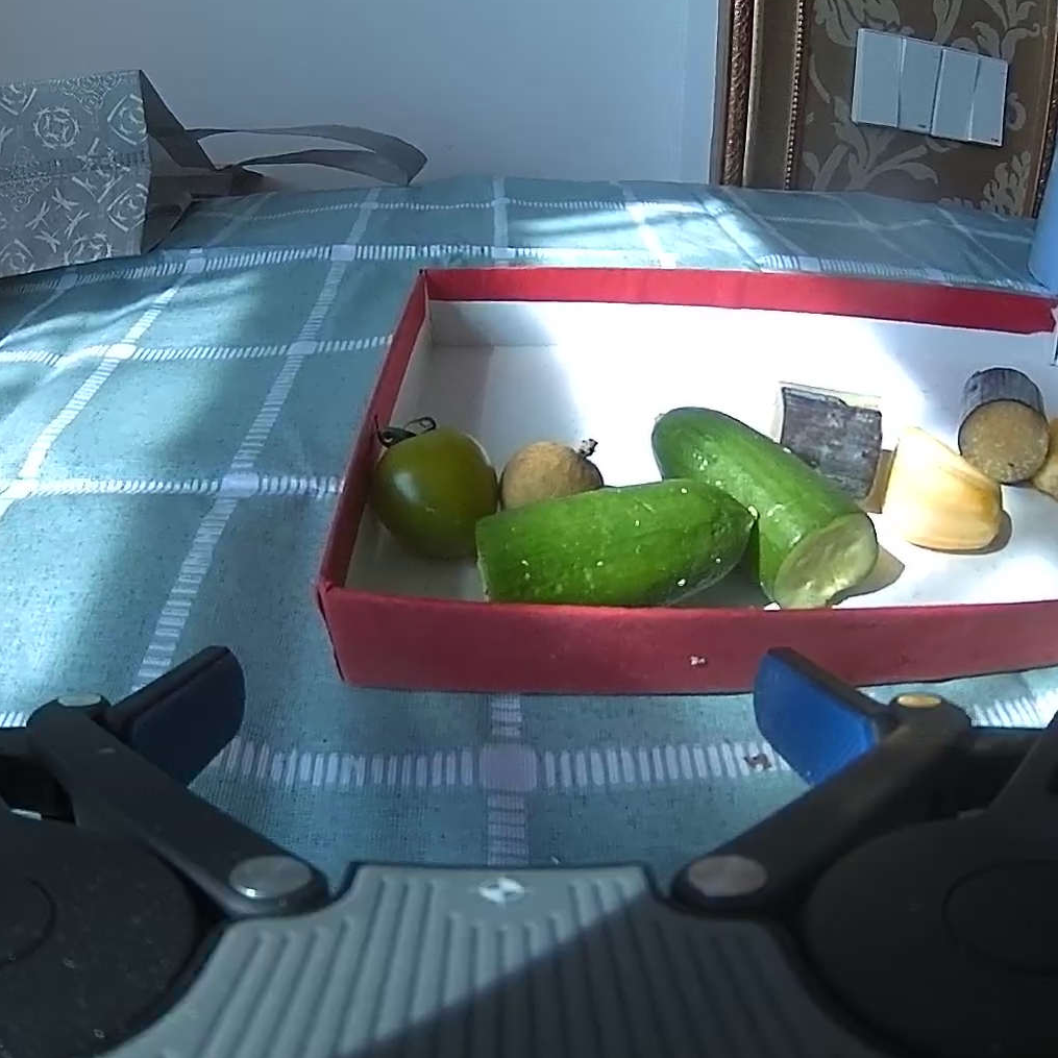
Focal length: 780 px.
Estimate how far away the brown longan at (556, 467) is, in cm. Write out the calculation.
Actual span ≈ 2.6 cm
Opposite edges: (499, 481), (590, 460)
Span in pixels = √((590 - 499)² + (481 - 460)²) = 93 px
Depth = focal length · actual span / span in pixels = 780 · 2.6 / 93 = 21.8 cm
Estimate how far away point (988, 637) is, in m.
0.16
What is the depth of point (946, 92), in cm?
57.5
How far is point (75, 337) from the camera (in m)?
0.35
